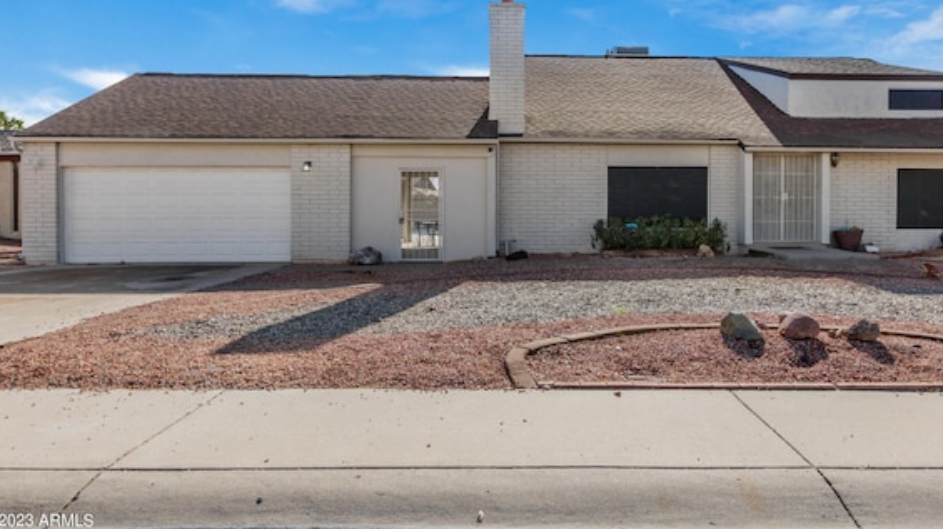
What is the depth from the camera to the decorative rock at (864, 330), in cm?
648.4
